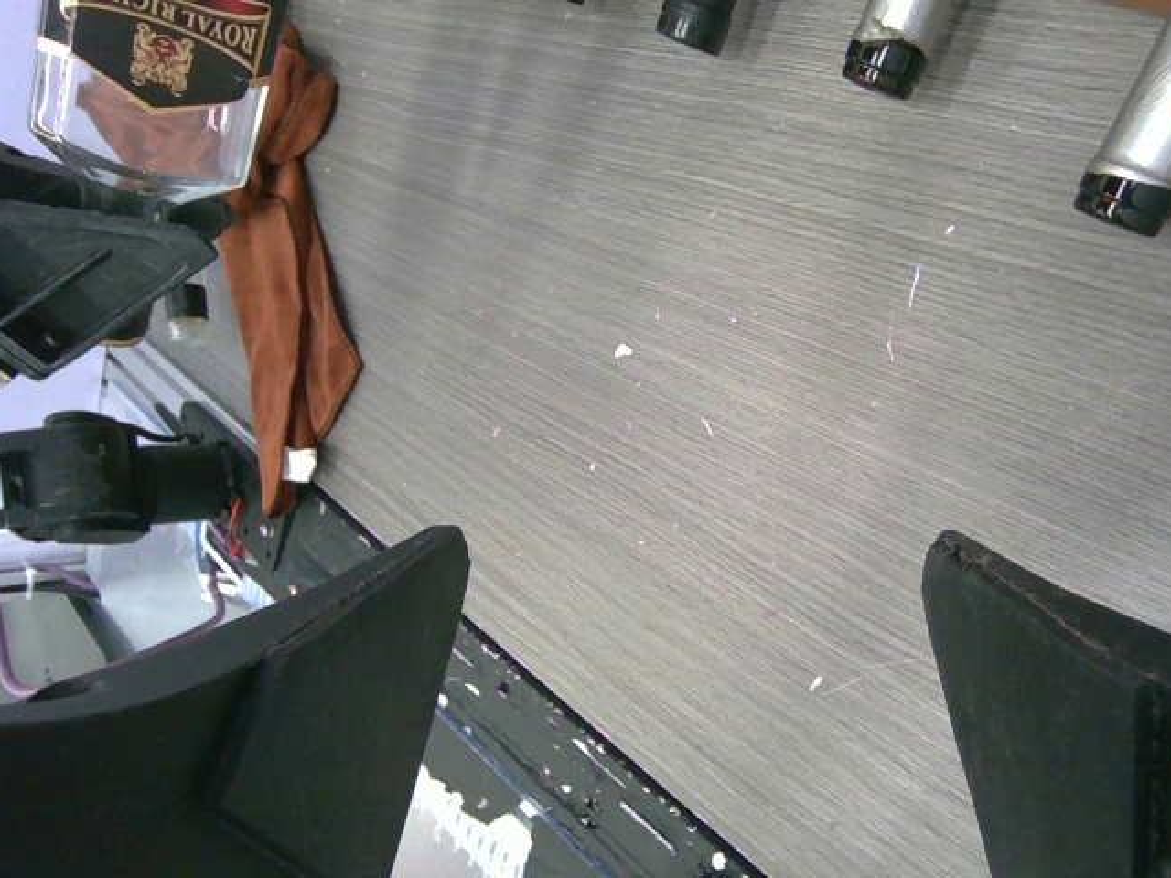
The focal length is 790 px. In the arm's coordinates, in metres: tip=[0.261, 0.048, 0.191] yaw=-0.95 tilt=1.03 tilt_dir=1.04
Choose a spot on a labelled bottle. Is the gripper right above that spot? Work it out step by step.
Labelled bottle: at (150, 64)
Spot straight below the gripper: (967, 505)
Error right in the image ≈ -0.212 m
Error up in the image ≈ 0.150 m
Image right, in the arm's axes = (cos(yaw), sin(yaw)) = (cos(-0.95), sin(-0.95)) = (0.582, -0.813)
Image up, in the arm's axes = (-sin(yaw), cos(yaw)) = (0.813, 0.582)
Move = error right × image right + error up × image up = -0.212 × (0.582, -0.813) + 0.150 × (0.813, 0.582) = (-0.001, 0.260) m
Goal = tip + move = (0.261, 0.048) + (-0.001, 0.260) = (0.260, 0.308) m
Distance to move = √((-0.001)² + 0.260²) = 0.260 m
Lined up (within 0.02 m)? 0.260 ≥ 0.02, so no
